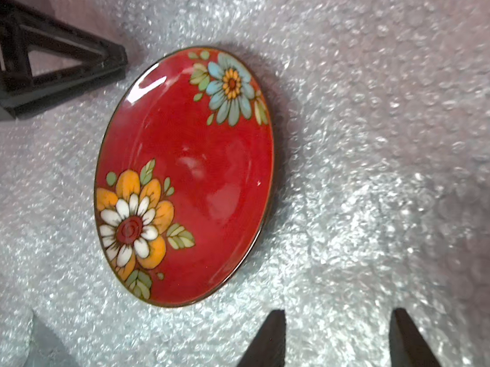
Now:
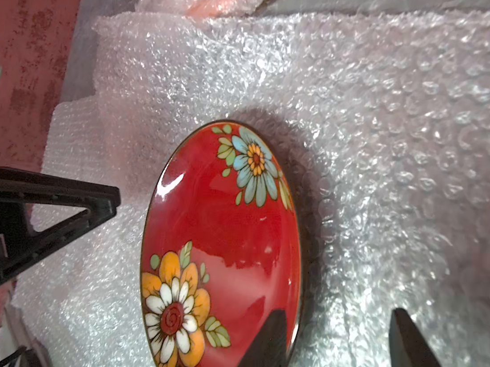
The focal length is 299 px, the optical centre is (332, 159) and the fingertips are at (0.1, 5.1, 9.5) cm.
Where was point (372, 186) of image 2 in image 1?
[332, 105]
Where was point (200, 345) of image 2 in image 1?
[161, 249]
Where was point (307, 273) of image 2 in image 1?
[273, 178]
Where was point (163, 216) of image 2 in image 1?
[123, 137]
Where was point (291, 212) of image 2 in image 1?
[265, 127]
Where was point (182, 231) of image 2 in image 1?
[145, 150]
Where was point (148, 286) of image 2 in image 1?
[103, 200]
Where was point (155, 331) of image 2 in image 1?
[110, 240]
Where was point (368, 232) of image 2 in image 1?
[327, 142]
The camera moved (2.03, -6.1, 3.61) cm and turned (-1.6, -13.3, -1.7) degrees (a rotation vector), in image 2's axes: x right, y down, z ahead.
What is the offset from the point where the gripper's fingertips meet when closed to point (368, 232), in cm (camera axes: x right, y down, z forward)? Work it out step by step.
Same point in image 1: (327, 142)
Lens distortion: small, but non-square pixels can throw off triangulation
Estimated depth ≈ 14.1 cm
Right of the camera ≈ 1.7 cm
Down from the camera ≈ 3.2 cm
Offset = (right, down, depth) - fingertips = (1.7, 3.2, 14.1) - (0.1, 5.1, 9.5) = (1.6, -1.9, 4.6) cm
Between the fingers? no
